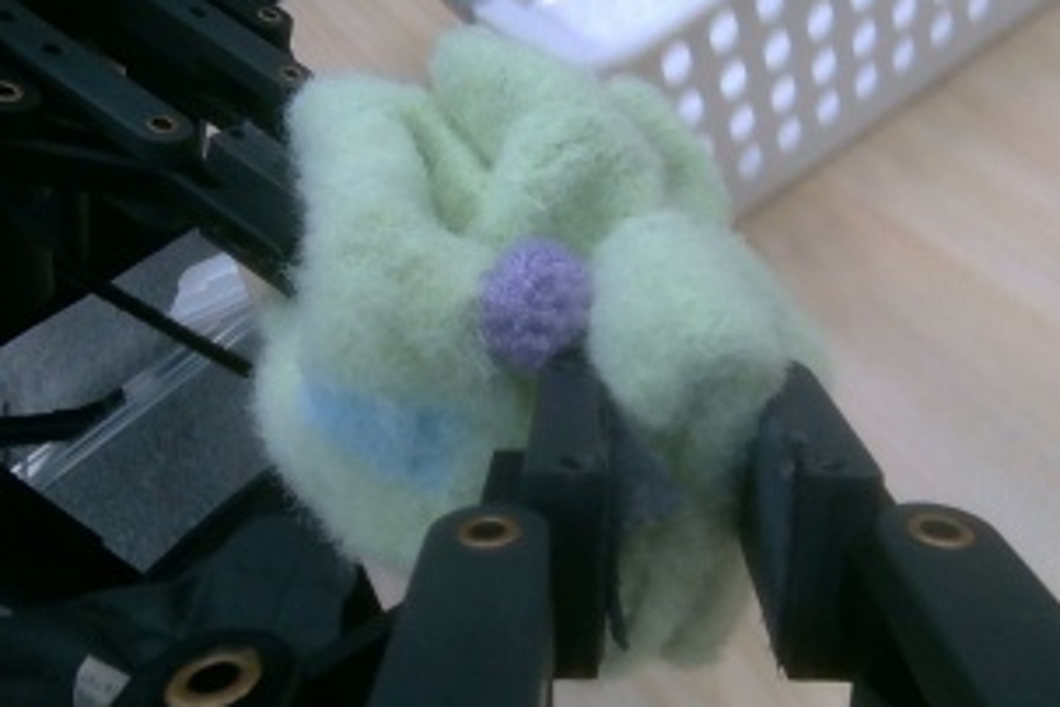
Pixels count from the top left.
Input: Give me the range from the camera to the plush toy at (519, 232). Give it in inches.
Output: 3.6 in
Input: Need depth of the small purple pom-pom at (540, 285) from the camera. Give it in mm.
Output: 86 mm
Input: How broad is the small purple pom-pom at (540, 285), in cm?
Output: 1.2 cm
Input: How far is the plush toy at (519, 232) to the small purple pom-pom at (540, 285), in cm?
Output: 0.8 cm
